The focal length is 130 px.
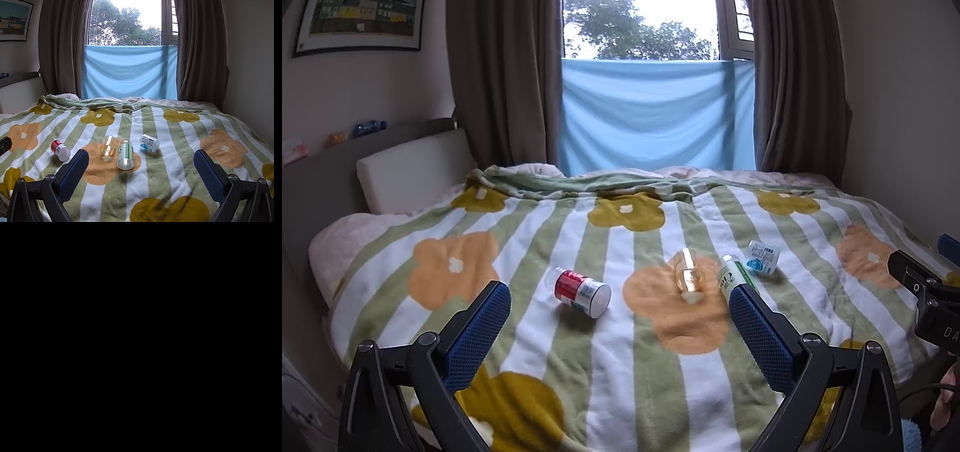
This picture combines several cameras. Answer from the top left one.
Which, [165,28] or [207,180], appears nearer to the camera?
[207,180]

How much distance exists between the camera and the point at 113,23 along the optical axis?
1167 millimetres

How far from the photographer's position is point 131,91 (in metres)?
1.385

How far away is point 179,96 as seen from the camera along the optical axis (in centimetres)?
124.7

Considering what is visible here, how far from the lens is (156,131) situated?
66.6cm

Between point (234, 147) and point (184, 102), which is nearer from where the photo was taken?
point (234, 147)

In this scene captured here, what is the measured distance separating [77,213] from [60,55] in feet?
4.308

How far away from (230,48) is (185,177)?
1.307 m

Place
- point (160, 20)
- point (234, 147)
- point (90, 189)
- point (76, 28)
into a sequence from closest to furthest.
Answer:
point (90, 189), point (234, 147), point (76, 28), point (160, 20)

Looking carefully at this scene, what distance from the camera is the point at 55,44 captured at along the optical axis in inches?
38.93

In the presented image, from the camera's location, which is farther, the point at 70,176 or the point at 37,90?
the point at 37,90

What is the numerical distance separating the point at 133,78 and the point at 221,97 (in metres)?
1.009

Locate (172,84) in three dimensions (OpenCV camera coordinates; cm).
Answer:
(41.3, -30.6, 137.3)

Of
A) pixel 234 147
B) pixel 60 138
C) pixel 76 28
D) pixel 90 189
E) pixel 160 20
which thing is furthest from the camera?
pixel 160 20

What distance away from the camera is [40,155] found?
43.0cm

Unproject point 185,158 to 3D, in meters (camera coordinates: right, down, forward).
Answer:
(0.197, 0.197, 0.459)

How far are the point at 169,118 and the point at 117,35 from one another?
1108mm

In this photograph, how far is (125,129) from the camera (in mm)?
709

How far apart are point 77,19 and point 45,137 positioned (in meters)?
1.166

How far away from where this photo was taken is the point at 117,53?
125.2cm

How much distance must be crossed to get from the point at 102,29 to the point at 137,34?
417mm

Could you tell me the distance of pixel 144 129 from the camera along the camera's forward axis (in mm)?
693

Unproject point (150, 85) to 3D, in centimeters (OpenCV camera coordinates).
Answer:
(15.0, -28.7, 137.4)
